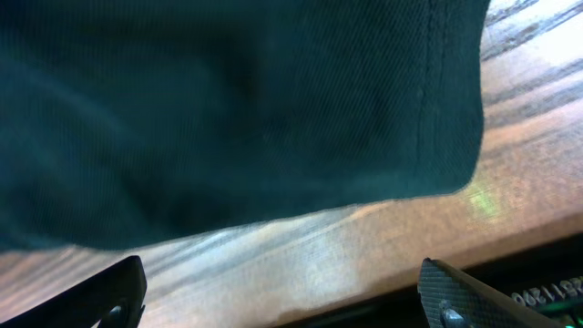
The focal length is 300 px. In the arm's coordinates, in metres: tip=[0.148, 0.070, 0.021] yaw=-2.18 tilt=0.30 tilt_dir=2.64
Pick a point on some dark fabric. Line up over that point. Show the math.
Dark fabric: at (205, 115)
Where the gripper would land: (286, 193)
Error right in the picture: about -0.027 m
Error up in the picture: about 0.035 m
Picture right, in the arm's axes = (cos(yaw), sin(yaw)) = (cos(-2.18), sin(-2.18)) = (-0.572, -0.820)
Picture up, in the arm's axes = (-sin(yaw), cos(yaw)) = (0.820, -0.572)
Move = error right * picture right + error up * picture up = -0.027 * (-0.572, -0.820) + 0.035 * (0.820, -0.572) = (0.044, 0.002) m
Goal = tip + move = (0.148, 0.070) + (0.044, 0.002) = (0.192, 0.072) m
Distance to move = sqrt(0.044^2 + 0.002^2) = 0.044 m
Already lined up (within 0.02 m)? 0.044 >= 0.02, so no
